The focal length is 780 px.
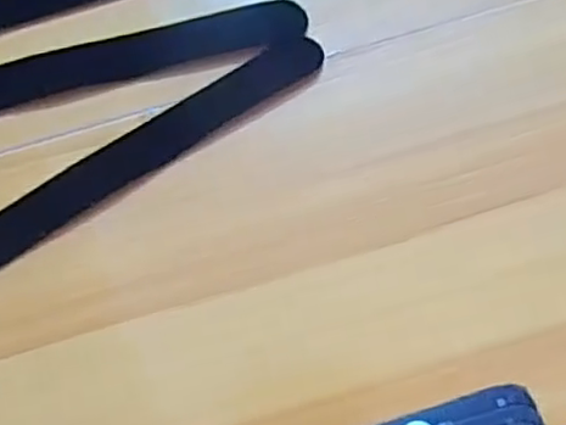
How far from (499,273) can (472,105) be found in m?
0.068

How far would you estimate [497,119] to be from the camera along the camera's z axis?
320mm

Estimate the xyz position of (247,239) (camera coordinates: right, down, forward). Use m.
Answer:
(-0.014, 0.011, 0.301)

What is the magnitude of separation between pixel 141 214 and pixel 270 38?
89 millimetres

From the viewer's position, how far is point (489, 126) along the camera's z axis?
12.56 inches

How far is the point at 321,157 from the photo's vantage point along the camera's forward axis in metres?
0.309

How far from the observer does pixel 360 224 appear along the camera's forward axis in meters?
0.309

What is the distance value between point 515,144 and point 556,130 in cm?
1.8

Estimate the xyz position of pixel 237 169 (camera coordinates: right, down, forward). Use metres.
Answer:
(-0.018, -0.016, 0.300)

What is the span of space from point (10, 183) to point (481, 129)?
0.188m

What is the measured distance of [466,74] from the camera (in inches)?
12.58

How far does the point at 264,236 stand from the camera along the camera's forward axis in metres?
0.303

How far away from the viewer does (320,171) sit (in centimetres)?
30.8

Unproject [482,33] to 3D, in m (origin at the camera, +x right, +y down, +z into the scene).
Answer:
(0.080, -0.072, 0.321)

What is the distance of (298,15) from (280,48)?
0.016 meters

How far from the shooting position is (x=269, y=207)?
303 mm

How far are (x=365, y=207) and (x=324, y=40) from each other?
6.9 centimetres

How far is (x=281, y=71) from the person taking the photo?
314mm
